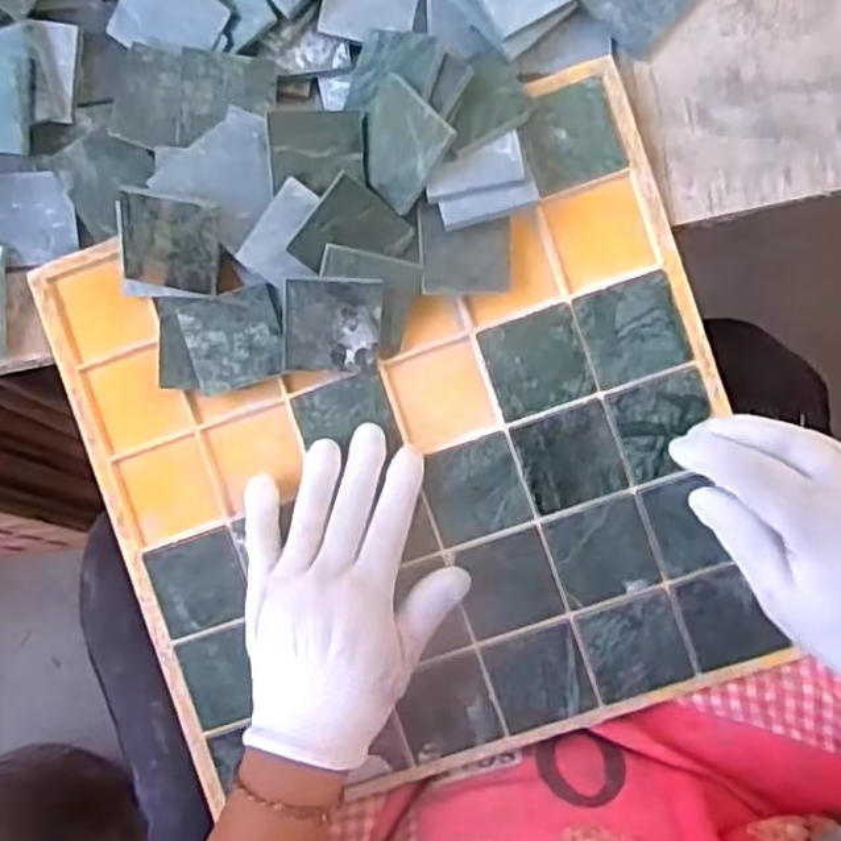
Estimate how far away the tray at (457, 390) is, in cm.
44.1
